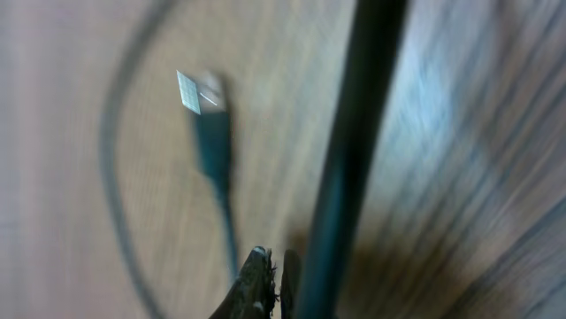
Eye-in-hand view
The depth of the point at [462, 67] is 70mm.
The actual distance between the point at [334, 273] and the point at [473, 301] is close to 39mm.
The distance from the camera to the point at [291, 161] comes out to 102mm.
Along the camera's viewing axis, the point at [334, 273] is 97mm out.
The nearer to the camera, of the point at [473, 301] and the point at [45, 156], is the point at [473, 301].
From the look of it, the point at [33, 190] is 270mm from the camera.
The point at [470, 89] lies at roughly 70mm from the camera.
